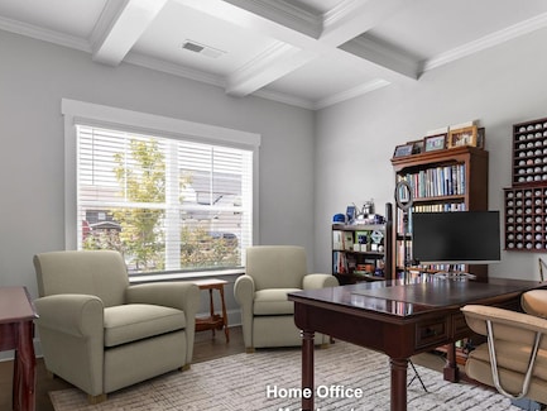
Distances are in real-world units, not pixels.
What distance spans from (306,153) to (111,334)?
344cm

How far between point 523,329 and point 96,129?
12.7 feet

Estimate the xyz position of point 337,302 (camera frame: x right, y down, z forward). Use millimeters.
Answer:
(292, 438, 1878)

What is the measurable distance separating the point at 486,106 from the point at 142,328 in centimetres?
330

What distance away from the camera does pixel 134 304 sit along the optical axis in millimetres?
3516

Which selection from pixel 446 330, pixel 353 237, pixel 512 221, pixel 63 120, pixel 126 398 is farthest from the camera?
pixel 353 237

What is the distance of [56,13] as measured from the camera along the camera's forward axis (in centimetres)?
360

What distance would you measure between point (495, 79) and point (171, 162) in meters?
3.20

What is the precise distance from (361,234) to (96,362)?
2.83 metres

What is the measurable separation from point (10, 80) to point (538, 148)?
4291 millimetres

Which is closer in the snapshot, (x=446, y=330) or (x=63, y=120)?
(x=446, y=330)

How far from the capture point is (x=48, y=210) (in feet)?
12.8

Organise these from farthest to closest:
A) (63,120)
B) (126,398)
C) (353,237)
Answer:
(353,237), (63,120), (126,398)

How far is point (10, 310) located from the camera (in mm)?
1987

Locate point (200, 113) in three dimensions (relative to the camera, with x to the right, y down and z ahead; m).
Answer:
(-0.77, -0.99, 4.73)

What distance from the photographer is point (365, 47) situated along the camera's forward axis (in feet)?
12.2

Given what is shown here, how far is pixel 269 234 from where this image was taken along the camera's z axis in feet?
17.0

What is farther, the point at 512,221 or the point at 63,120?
the point at 63,120

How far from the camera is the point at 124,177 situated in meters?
4.31

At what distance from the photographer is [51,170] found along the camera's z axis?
3932 millimetres

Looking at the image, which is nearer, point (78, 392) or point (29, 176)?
point (78, 392)

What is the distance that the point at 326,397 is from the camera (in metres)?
2.67

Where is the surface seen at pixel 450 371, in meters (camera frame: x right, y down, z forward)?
(1.26, 1.18, 2.87)
